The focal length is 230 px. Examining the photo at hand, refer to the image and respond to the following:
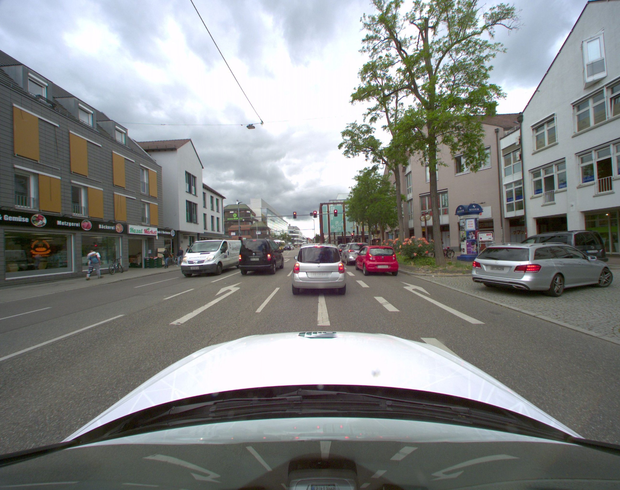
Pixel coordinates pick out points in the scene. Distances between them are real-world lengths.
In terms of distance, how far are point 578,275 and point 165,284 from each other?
14701 mm

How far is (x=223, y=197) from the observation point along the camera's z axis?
40.9m

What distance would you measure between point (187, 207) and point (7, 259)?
16.2 metres

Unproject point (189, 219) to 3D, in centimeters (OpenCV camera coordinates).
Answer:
(-1391, -259, 2584)

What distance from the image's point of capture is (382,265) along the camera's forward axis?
36.1 ft

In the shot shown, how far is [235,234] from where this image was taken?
73.9 meters

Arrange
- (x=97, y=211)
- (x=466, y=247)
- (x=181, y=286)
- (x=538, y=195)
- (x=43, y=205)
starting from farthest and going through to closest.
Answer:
(x=538, y=195), (x=466, y=247), (x=97, y=211), (x=43, y=205), (x=181, y=286)

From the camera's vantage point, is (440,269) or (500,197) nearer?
(440,269)

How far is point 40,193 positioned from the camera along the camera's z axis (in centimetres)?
1160

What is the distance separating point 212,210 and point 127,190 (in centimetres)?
2051

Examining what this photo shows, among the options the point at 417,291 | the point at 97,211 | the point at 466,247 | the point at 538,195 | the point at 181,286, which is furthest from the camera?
the point at 538,195

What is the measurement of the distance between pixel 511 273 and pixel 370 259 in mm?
5441

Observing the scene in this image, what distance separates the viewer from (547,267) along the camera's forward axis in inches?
249

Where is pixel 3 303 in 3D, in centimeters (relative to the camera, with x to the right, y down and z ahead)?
(-1027, 196, 767)

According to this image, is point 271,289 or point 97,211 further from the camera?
point 97,211

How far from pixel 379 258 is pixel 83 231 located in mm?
16965

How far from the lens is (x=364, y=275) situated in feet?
37.4

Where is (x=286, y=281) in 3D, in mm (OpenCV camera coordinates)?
(-1153, 1548, 9497)

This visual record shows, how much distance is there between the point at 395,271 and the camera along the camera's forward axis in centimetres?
1117

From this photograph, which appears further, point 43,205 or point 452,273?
point 43,205

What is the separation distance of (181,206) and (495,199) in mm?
32019

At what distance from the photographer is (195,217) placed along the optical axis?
27.3 meters

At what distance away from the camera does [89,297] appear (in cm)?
783
